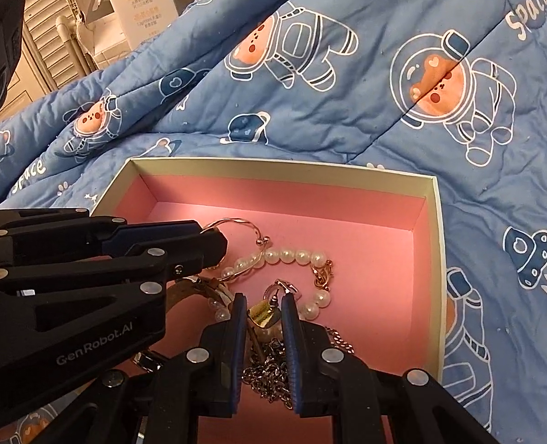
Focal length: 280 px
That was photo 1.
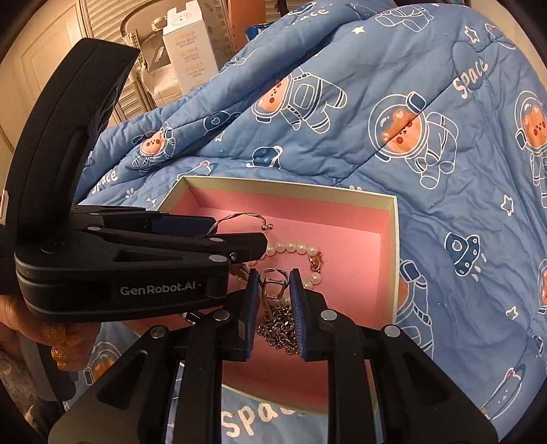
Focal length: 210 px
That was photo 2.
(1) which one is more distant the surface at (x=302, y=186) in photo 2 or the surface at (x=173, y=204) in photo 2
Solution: the surface at (x=173, y=204) in photo 2
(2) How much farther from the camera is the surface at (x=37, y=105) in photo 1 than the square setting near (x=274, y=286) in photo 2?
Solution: 70 millimeters
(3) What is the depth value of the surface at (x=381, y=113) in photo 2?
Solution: 167 millimeters
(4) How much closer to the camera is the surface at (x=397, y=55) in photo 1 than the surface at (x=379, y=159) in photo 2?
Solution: 33 millimeters
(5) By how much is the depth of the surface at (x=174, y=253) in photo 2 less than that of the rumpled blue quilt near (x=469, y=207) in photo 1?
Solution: 97 millimeters
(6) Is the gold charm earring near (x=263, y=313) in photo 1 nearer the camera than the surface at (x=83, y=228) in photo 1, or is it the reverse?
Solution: the surface at (x=83, y=228) in photo 1
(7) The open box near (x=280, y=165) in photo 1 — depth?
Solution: 152 millimeters
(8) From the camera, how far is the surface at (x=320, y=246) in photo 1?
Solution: 169 millimeters
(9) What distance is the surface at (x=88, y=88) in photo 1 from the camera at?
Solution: 254 millimeters
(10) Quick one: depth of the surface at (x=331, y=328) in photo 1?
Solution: 139 millimeters
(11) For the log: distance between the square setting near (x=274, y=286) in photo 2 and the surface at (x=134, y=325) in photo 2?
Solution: 115 millimeters
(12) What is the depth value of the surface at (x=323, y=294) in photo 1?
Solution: 147 millimeters
